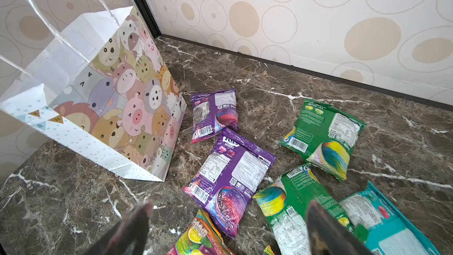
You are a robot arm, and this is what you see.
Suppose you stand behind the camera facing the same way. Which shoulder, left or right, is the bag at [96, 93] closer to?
left
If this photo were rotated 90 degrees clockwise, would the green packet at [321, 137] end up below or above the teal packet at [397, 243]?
above
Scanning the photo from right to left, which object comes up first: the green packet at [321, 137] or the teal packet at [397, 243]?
the teal packet
